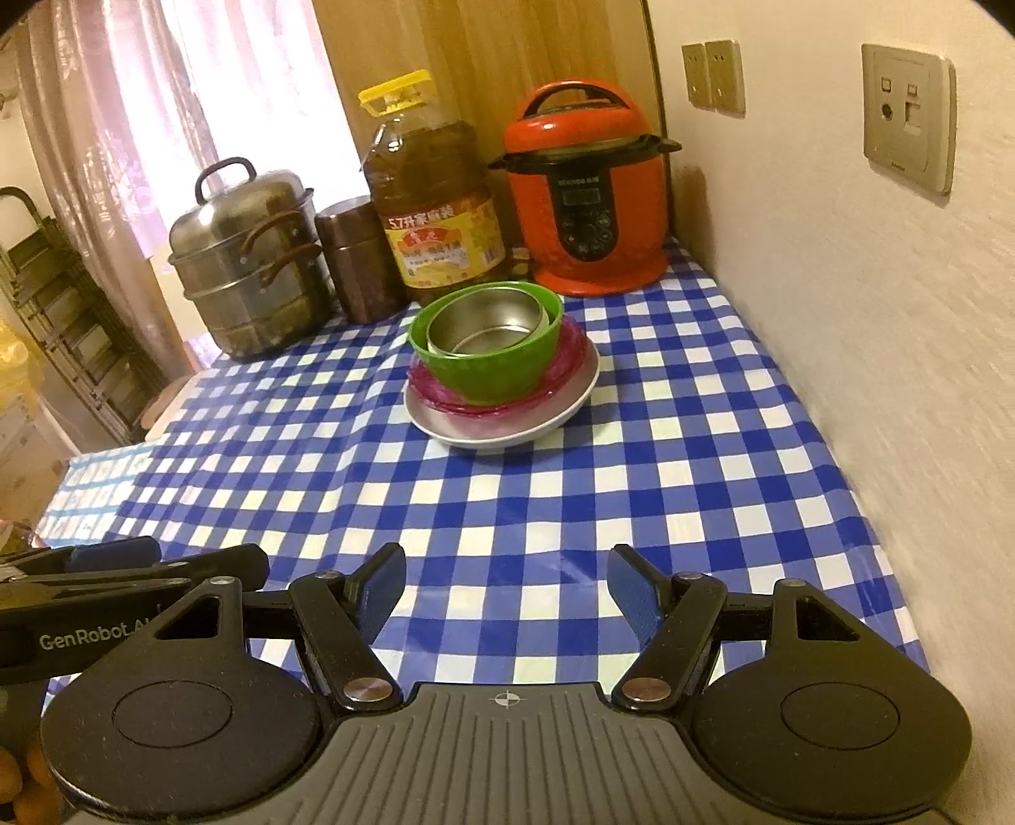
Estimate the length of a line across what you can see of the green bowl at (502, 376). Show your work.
Real span: about 12.6 cm
Edge pixels: (421, 359), (559, 329)
Span in pixels = sqrt((559 - 421)^2 + (359 - 329)^2) = 141 px
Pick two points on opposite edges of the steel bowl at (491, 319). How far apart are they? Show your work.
Real span: about 11.8 cm
Edge pixels: (427, 335), (542, 306)
Span in pixels = sqrt((542 - 427)^2 + (335 - 306)^2) = 119 px
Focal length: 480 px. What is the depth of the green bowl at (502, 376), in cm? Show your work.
Depth = focal length * real span / span in pixels = 480 * 12.6 / 141 = 42.9 cm
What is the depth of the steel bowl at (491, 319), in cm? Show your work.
Depth = focal length * real span / span in pixels = 480 * 11.8 / 119 = 47.6 cm
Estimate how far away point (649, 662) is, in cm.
6.4
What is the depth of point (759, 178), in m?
0.395
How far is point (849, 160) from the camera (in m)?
0.235
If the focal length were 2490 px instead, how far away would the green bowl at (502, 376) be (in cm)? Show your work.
Depth = focal length * real span / span in pixels = 2490 * 12.6 / 141 = 222.5 cm
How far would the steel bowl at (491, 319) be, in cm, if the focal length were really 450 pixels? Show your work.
Depth = focal length * real span / span in pixels = 450 * 11.8 / 119 = 44.6 cm
